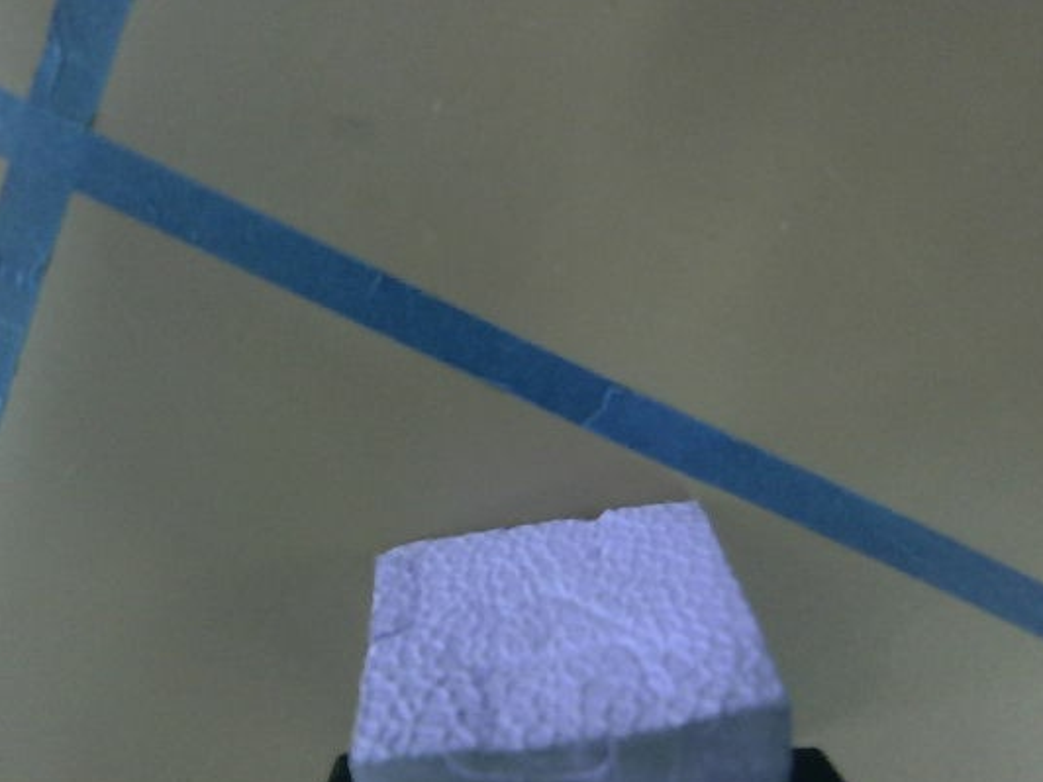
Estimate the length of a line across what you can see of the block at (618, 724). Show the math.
True span ~ 5.7 cm
Opposite edges: (352, 739), (788, 715)
Apparent span = sqrt((788 - 352)**2 + (739 - 715)**2) = 437 px
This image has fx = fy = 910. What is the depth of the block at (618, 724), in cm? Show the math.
Distance = focal length * true span / apparent span = 910 * 5.7 / 437 = 11.9 cm
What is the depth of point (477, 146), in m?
0.142
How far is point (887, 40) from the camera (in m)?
0.137
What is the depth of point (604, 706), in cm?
11.8
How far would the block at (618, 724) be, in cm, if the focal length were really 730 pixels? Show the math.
Distance = focal length * true span / apparent span = 730 * 5.7 / 437 = 9.5 cm
